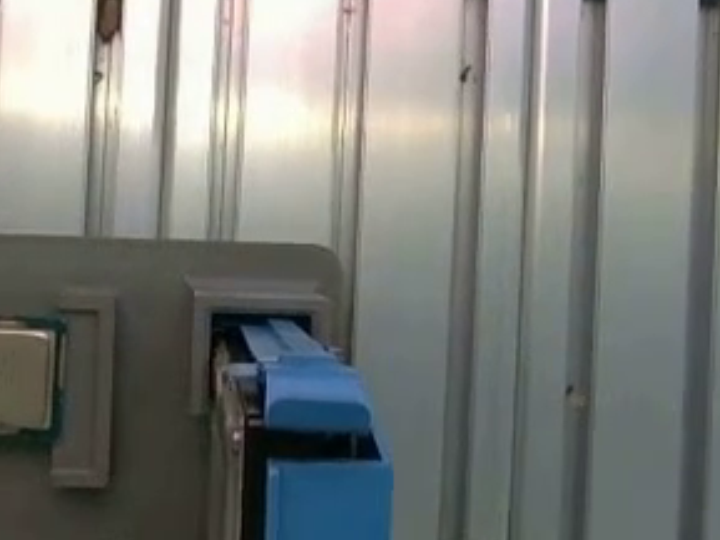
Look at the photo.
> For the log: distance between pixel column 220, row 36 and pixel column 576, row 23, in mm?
119 mm
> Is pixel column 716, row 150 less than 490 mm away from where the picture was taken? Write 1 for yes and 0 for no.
1
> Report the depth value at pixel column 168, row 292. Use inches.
12.0 in
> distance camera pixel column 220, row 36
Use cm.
31.6 cm
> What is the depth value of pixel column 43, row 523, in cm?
30.1 cm
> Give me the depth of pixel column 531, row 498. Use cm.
33.7 cm
